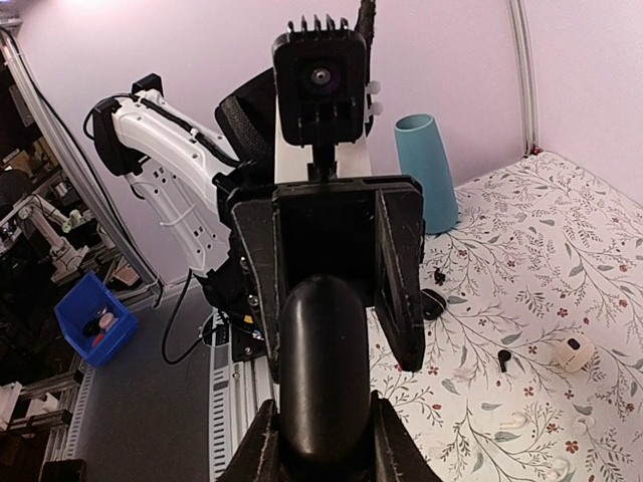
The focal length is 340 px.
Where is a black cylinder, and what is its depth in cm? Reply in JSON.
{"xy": [325, 402], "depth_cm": 7.2}
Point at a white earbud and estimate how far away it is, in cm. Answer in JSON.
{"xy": [518, 419], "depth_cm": 31.8}
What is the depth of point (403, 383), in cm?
42.2
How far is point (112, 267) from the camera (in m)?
1.022
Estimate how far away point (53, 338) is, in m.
2.279
